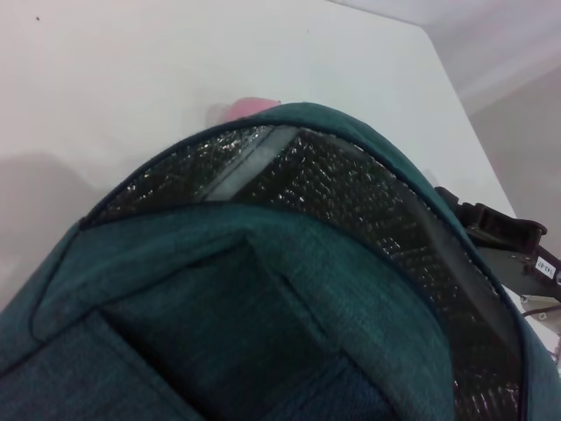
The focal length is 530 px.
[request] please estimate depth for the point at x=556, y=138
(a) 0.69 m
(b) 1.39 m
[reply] b
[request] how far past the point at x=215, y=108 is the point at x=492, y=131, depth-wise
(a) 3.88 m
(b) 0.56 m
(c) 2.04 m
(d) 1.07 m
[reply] d
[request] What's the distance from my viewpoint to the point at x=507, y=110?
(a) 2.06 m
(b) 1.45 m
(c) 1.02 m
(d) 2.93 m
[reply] b
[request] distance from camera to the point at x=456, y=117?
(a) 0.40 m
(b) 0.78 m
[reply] b
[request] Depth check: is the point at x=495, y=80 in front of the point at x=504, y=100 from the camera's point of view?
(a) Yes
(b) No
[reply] a
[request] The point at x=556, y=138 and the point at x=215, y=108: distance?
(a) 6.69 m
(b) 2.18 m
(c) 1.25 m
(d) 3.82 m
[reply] c
